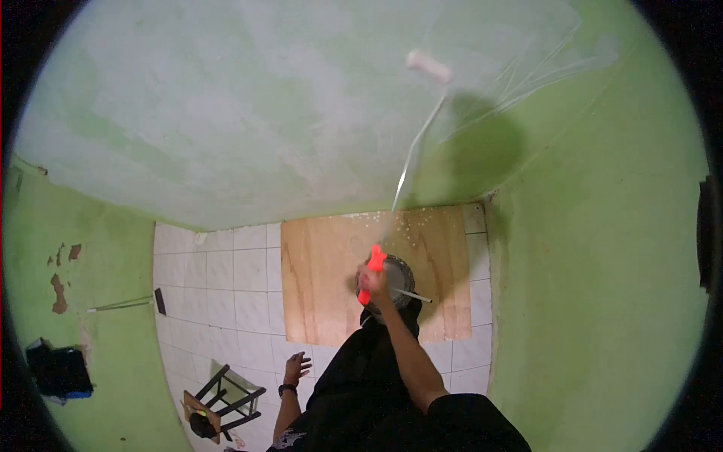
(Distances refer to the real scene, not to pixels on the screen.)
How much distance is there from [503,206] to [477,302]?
1.980 ft

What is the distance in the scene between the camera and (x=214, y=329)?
1522 millimetres

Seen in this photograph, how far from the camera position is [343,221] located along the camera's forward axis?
1529 millimetres

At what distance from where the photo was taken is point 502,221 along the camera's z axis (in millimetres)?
1153

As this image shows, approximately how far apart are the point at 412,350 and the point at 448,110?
60.2cm

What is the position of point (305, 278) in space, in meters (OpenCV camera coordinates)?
(-0.359, 0.287, 1.475)

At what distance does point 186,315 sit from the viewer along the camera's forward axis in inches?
62.09

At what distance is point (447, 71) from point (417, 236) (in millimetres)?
1118

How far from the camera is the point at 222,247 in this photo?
5.221 feet

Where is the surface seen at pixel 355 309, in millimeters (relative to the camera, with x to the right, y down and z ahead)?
(-31, 457, 1374)

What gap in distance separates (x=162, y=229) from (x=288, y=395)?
225.2 cm

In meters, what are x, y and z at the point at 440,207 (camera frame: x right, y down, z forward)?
(0.516, -0.178, 1.442)

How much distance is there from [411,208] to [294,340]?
1.175m

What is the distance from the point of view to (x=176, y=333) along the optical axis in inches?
61.20

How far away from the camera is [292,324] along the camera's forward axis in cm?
143.8

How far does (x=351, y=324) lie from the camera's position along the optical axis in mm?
1397

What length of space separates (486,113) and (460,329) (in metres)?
1.222

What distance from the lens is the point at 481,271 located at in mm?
1332
